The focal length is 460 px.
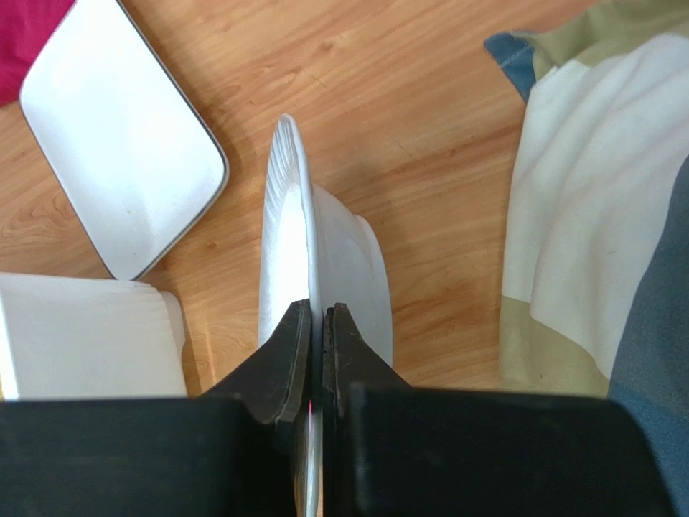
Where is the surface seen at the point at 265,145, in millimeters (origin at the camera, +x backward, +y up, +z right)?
(-368, 91, -64)

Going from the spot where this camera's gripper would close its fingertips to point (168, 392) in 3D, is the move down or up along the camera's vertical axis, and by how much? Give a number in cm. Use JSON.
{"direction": "down", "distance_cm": 8.7}

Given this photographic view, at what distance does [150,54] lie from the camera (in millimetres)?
373

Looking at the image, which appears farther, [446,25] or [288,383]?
[446,25]

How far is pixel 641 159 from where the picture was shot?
0.180 m

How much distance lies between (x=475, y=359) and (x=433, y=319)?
37 millimetres

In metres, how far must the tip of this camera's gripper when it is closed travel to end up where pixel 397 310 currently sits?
0.186

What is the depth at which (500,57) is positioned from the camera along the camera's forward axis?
30.1cm

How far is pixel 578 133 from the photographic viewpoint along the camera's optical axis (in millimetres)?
236

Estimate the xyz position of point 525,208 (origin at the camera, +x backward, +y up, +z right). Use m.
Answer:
(-0.265, 0.028, 0.101)

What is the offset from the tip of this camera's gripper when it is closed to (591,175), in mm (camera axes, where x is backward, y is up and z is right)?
(-55, 52, 116)

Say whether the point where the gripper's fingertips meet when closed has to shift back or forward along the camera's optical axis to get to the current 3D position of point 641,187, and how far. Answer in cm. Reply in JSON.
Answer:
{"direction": "forward", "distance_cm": 2.6}

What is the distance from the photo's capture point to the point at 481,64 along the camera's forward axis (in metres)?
0.307

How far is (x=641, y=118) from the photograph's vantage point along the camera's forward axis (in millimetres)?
187

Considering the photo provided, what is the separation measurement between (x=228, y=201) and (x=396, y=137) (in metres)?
0.148

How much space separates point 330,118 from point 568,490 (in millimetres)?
339

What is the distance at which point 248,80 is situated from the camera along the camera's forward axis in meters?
0.374

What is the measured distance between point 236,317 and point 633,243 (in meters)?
0.286

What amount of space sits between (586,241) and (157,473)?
0.671ft

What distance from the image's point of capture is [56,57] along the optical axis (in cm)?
42.8

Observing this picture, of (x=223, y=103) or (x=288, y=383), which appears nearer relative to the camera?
(x=288, y=383)

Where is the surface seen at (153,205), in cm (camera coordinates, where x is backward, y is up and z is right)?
(-40.2, 4.7, -17.1)

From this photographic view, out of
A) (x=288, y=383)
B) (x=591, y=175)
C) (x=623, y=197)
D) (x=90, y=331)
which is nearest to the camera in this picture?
(x=288, y=383)

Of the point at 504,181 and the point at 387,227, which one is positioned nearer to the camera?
the point at 504,181

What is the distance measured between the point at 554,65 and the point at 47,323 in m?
0.335

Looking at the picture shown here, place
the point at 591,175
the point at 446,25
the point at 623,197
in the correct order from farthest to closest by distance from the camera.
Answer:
the point at 446,25
the point at 591,175
the point at 623,197

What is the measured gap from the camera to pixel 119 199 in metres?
0.412
